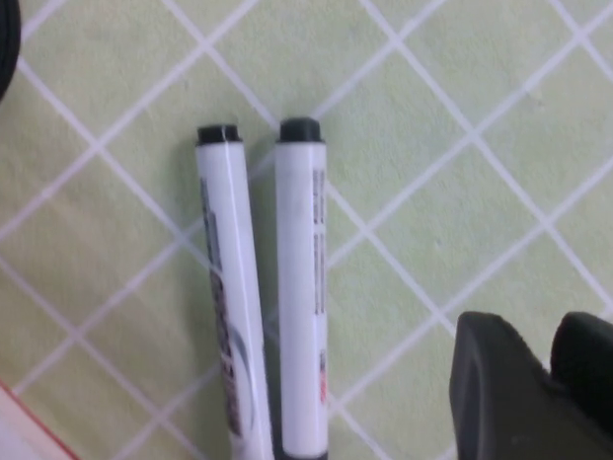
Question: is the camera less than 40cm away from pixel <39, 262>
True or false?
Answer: True.

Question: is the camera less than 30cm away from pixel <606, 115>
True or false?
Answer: True.

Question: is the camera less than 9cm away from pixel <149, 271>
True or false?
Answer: False.

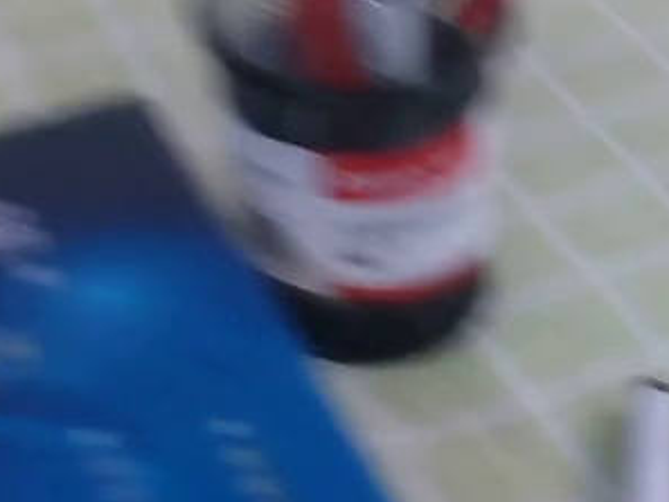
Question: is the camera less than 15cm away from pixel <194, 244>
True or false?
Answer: False.

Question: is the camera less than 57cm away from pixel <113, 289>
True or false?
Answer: True.

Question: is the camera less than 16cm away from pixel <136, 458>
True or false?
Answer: False.

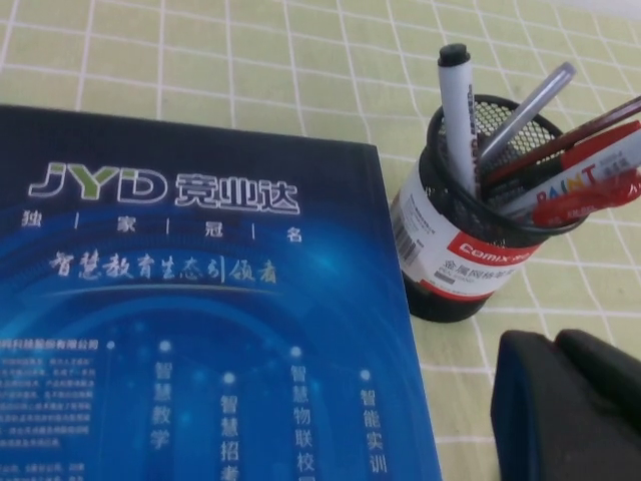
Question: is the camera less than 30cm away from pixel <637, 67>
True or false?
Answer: False.

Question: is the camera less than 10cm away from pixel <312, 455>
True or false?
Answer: False.

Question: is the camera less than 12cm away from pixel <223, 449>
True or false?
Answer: False.

